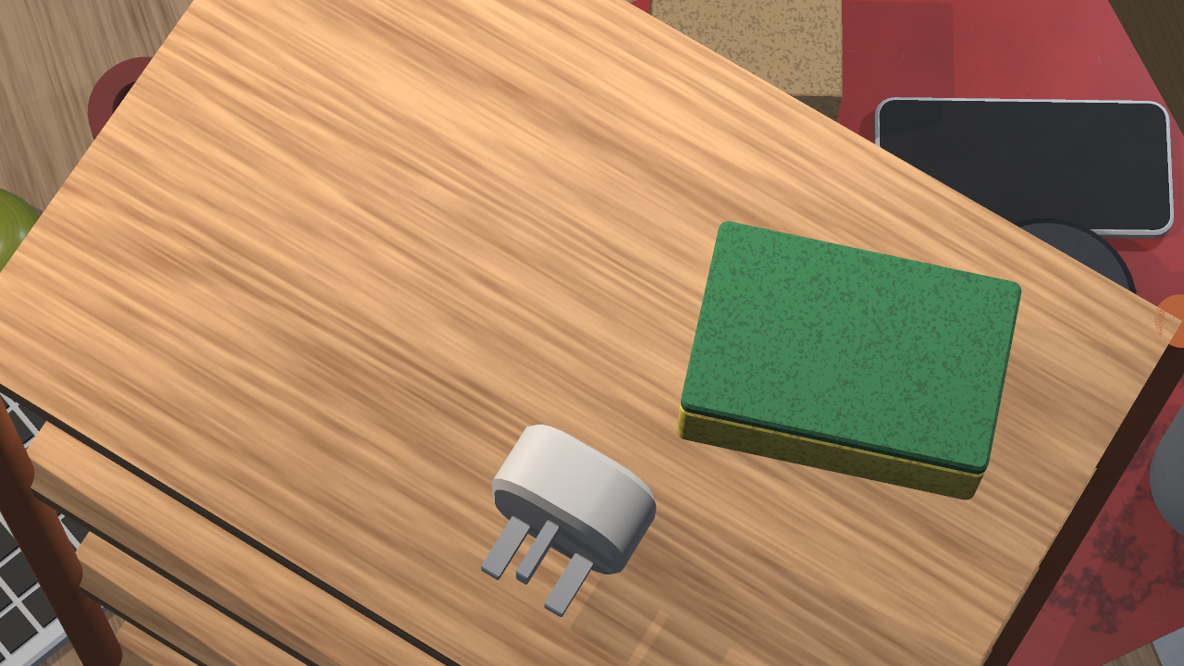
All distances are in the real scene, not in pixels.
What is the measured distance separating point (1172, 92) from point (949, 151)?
890 millimetres

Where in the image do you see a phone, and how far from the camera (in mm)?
(1042, 157), 1732 mm

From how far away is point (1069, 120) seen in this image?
1739mm

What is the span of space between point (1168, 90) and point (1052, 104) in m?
0.873

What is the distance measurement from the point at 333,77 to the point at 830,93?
58.1 cm

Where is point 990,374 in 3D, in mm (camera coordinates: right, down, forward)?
(118, 12, 1055)

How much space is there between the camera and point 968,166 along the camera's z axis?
1730 mm

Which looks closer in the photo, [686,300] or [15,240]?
[686,300]

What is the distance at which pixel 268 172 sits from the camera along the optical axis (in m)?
1.109

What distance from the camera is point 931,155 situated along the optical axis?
173.2cm

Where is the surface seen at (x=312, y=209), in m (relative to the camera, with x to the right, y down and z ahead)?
(-0.087, -0.038, 1.105)

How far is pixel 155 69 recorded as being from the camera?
1.119 metres

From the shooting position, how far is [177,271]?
109.8cm

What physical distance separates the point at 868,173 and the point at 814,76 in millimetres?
561

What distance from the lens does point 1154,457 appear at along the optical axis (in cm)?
168.5

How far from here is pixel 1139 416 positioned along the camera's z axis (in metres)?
1.169

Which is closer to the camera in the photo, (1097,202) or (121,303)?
(121,303)
